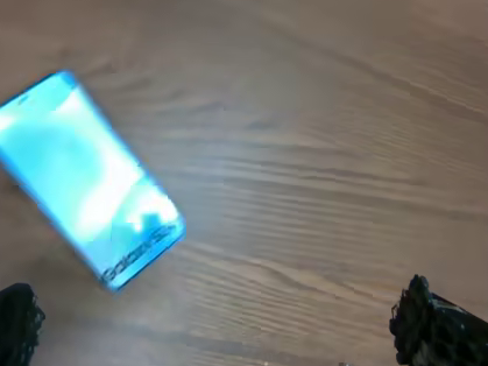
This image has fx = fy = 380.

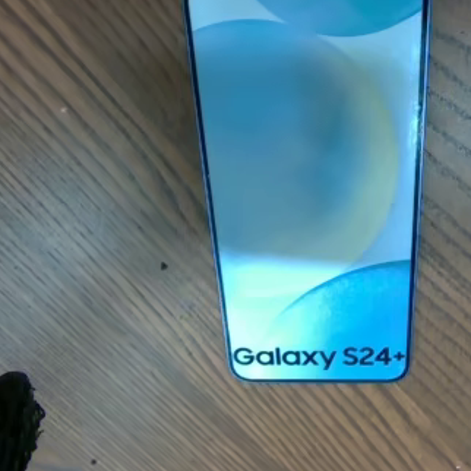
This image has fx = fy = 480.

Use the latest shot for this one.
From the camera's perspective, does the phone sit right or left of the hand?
right
